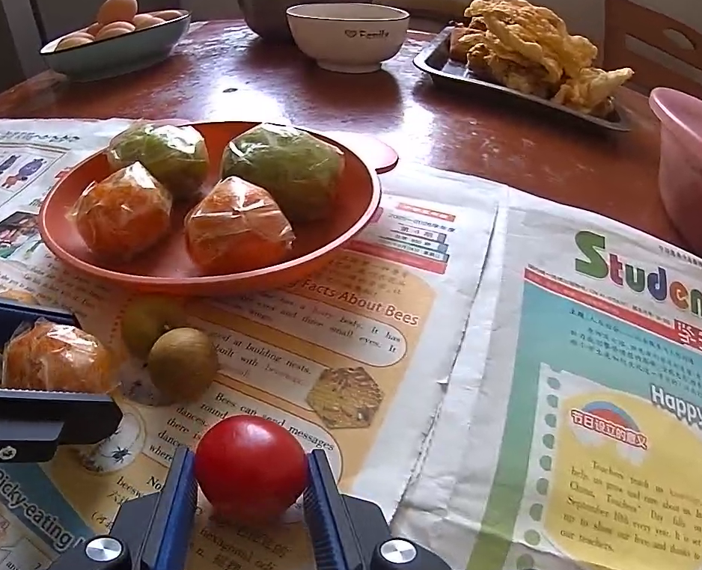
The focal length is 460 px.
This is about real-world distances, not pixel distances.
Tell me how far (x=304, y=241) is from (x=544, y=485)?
0.132 meters

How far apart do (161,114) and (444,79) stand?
0.236 metres

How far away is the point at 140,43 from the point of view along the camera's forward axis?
0.405 m

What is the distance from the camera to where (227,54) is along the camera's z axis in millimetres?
464

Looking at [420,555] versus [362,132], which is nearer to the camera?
[420,555]

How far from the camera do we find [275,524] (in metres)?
0.113

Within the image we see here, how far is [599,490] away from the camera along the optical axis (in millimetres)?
127

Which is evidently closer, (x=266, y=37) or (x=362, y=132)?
(x=362, y=132)

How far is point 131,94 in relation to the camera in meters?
0.374

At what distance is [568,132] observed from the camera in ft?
1.125

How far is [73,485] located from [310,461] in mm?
77

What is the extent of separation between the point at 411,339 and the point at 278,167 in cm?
8.7

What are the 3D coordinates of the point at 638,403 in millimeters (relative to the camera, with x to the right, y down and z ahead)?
(117, 40, 153)

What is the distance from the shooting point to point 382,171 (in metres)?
0.206

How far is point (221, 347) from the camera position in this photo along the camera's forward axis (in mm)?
158

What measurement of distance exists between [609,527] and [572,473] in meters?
0.023

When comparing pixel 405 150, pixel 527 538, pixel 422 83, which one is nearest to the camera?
pixel 527 538

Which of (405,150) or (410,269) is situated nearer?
(410,269)

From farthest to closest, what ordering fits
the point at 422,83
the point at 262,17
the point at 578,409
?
the point at 262,17 → the point at 422,83 → the point at 578,409

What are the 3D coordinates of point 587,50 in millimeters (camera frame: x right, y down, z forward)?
(237, -227, 358)

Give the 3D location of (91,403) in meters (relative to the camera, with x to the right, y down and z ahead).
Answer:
(-0.071, 0.032, 0.110)

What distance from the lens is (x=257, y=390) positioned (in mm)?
146

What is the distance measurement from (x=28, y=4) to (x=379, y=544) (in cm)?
103.0
